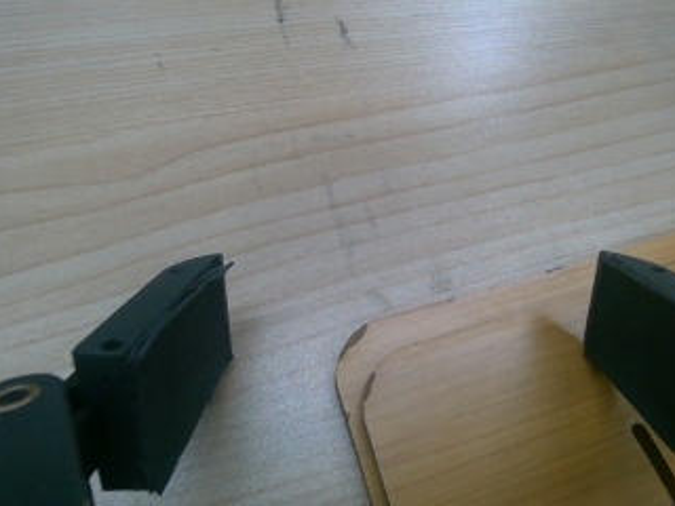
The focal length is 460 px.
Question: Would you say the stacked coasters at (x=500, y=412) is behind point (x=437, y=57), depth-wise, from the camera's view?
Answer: no

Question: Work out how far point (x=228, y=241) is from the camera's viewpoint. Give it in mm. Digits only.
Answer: 120

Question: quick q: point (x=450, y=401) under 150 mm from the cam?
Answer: yes

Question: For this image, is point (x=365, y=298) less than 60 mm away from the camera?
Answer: no

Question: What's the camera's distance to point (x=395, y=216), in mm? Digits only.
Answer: 125

